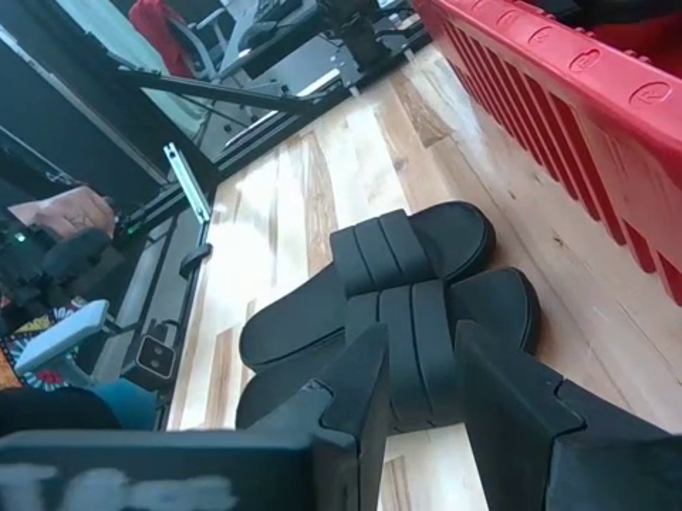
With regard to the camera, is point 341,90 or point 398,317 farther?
point 341,90

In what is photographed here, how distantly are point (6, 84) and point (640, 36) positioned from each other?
9.793ft

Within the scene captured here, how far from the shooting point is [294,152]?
770 millimetres

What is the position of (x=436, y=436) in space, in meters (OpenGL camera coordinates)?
(0.067, -0.125, -0.312)

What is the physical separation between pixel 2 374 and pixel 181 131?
1648 mm

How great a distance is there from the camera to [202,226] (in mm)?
785

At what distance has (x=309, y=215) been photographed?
607mm

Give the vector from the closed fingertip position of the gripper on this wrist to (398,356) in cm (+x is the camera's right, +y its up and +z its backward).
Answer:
(1.8, -4.7, -19.2)

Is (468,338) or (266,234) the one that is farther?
(266,234)

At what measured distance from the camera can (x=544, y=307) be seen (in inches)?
12.85

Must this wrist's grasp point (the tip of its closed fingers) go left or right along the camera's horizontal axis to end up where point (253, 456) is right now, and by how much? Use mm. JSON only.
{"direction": "left", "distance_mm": 26}

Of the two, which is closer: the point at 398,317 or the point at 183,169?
the point at 398,317

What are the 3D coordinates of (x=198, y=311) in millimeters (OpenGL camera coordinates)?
(-182, -72, -610)

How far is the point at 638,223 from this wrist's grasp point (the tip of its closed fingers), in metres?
0.189

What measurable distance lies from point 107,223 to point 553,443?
1.706 feet

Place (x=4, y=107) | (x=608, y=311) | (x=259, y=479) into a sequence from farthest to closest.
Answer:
(x=4, y=107), (x=608, y=311), (x=259, y=479)

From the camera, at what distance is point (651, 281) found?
29.1 centimetres

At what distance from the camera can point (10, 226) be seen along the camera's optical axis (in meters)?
0.426

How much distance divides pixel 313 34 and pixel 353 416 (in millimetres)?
1187

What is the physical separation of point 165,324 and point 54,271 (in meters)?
0.185

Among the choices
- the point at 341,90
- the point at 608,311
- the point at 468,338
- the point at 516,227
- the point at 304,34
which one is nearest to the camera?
the point at 468,338

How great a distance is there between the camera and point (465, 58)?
0.417 metres

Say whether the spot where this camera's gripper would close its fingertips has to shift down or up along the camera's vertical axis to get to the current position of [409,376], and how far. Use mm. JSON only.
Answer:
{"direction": "down", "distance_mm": 58}

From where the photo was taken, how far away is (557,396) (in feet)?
0.215

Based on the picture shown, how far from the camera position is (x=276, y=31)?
1119mm

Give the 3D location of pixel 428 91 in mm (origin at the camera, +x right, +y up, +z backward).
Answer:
(124, 231, -640)

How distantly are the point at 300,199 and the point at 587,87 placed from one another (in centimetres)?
53.0
